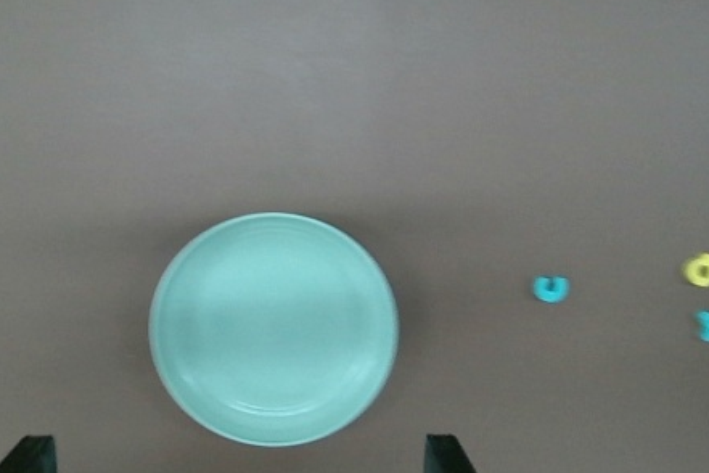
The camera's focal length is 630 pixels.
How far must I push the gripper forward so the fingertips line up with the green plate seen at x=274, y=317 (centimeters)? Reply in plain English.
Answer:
The gripper's remaining advance to be level with the green plate seen at x=274, y=317 is 35.3 centimeters.
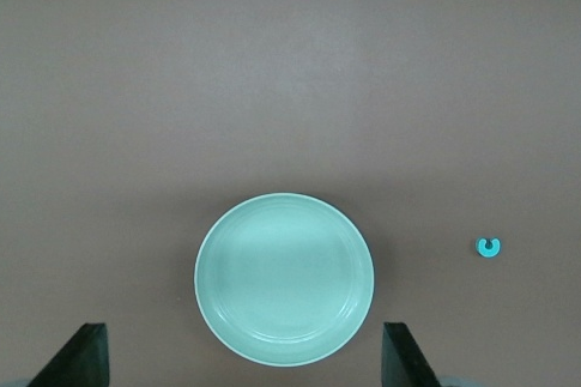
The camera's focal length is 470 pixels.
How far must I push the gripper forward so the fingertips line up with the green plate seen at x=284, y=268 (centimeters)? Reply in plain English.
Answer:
The gripper's remaining advance to be level with the green plate seen at x=284, y=268 is 35.6 centimeters.
